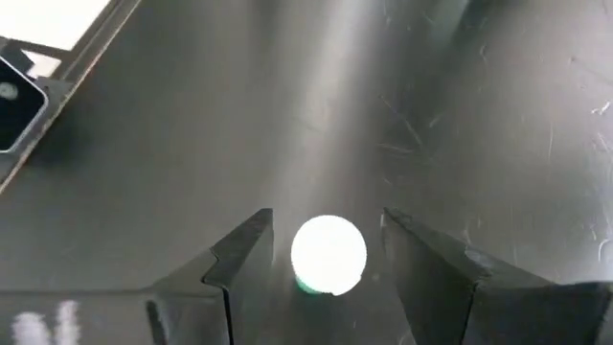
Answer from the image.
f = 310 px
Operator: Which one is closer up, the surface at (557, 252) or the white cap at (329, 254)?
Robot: The white cap at (329, 254) is closer.
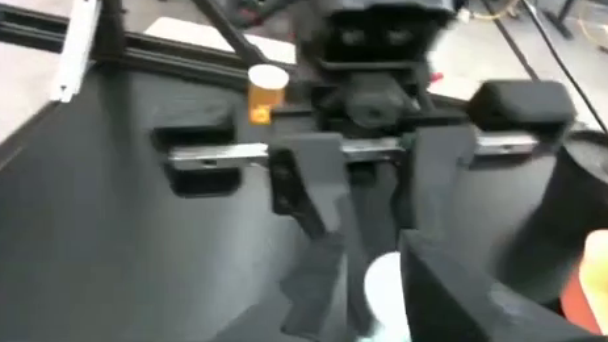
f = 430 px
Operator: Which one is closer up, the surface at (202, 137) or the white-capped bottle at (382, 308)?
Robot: The white-capped bottle at (382, 308) is closer.
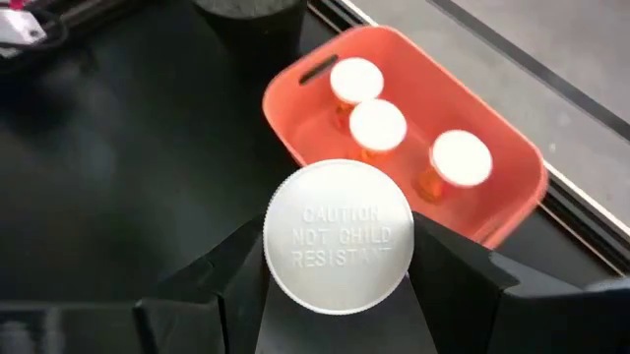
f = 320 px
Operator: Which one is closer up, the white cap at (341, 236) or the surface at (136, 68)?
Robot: The white cap at (341, 236) is closer.
